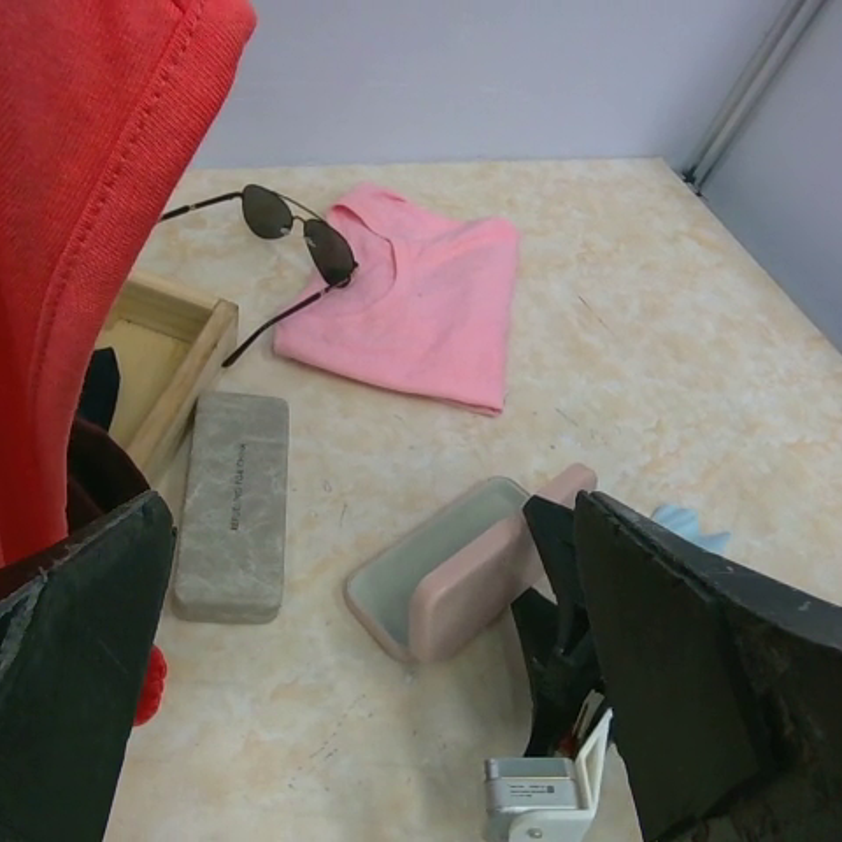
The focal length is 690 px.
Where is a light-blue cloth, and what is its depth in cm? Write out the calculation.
Pixel: (679, 518)
Edge pixels: (659, 508), (726, 545)
Apparent span = sqrt((726 - 659)**2 + (545 - 508)**2) = 77 px
Real span ~ 6.1 cm
Depth = focal length * real span / apparent span = 690 * 6.1 / 77 = 54.7 cm
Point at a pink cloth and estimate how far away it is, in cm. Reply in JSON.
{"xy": [418, 325], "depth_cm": 59.4}
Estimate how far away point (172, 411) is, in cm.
45.7
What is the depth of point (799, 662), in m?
0.070
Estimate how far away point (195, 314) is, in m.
0.522
